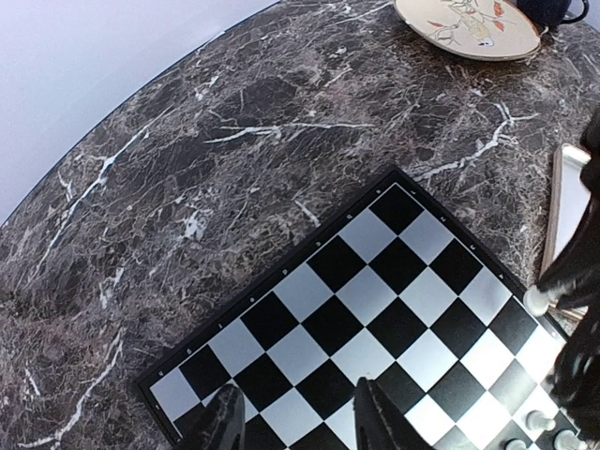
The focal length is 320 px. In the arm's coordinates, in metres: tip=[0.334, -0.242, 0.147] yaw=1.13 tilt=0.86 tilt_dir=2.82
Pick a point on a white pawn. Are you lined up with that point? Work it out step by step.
White pawn: at (536, 421)
Spot straight below the gripper: (324, 380)
Gap right in the image ~ 0.150 m
Gap up in the image ~ -0.052 m
Image right, in the arm's axes = (cos(yaw), sin(yaw)) = (cos(1.13), sin(1.13)) = (0.427, 0.904)
Image up, in the arm's axes = (-sin(yaw), cos(yaw)) = (-0.904, 0.427)
Move = gap right * image right + gap up * image up = 0.150 * (0.427, 0.904) + (-0.052) * (-0.904, 0.427) = (0.111, 0.113) m
Target = tip + move = (0.334, -0.242) + (0.111, 0.113) = (0.445, -0.129) m
Length of the move = sqrt(0.111**2 + 0.113**2) = 0.158 m
Lined up (within 0.02 m)? 0.158 >= 0.02, so no
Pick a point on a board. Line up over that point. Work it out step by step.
Board: at (390, 297)
Spot straight below the gripper: (324, 380)
Gap right in the image ~ 0.047 m
Gap up in the image ~ 0.054 m
Image right, in the arm's axes = (cos(yaw), sin(yaw)) = (cos(1.13), sin(1.13)) = (0.427, 0.904)
Image up, in the arm's axes = (-sin(yaw), cos(yaw)) = (-0.904, 0.427)
Move = gap right * image right + gap up * image up = 0.047 * (0.427, 0.904) + 0.054 * (-0.904, 0.427) = (-0.029, 0.066) m
Target = tip + move = (0.334, -0.242) + (-0.029, 0.066) = (0.305, -0.176) m
Length of the move = sqrt((-0.029)**2 + 0.066**2) = 0.072 m
Lined up before moving (within 0.02 m)? 0.072 >= 0.02, so no
